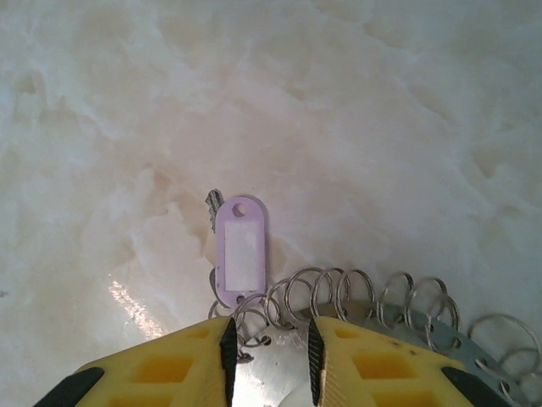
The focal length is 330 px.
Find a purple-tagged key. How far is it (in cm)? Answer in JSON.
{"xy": [240, 222], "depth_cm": 14.9}
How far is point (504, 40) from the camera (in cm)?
14.1
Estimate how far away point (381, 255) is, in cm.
14.1
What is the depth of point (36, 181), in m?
0.17
